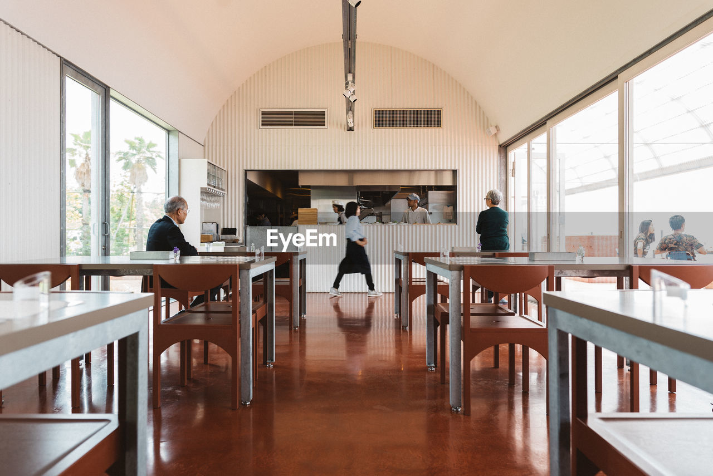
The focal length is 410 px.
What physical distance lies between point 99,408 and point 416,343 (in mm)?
2513

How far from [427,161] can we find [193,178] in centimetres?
402

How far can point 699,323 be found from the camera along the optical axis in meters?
0.74

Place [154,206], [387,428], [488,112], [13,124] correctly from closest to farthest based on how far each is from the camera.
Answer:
[387,428] → [13,124] → [154,206] → [488,112]

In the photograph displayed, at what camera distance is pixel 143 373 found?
42.1 inches

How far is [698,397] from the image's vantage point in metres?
2.45

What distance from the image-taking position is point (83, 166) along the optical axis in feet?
13.6

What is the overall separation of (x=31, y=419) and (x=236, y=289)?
49.2 inches

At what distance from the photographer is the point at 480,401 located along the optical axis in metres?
2.45

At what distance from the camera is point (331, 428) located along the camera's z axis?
2.09 metres

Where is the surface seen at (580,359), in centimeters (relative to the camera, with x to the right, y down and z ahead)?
(56, 31, 104)

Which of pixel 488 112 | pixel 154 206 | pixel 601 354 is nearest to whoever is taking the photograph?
pixel 601 354

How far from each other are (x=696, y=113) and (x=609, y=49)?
1.16 metres

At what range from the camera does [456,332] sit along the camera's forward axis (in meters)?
2.31

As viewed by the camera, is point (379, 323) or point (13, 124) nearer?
point (13, 124)

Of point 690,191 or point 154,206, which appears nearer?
point 690,191

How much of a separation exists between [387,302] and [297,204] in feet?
8.75

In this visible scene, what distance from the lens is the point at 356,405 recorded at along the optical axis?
94.0 inches

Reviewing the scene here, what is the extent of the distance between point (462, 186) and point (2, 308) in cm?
723

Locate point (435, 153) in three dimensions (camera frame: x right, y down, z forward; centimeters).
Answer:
(145, -153, 752)

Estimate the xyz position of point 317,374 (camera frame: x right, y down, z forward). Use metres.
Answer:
(-0.27, 0.97, 2.93)

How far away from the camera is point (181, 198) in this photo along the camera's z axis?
378 cm

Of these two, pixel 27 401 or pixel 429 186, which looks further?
pixel 429 186
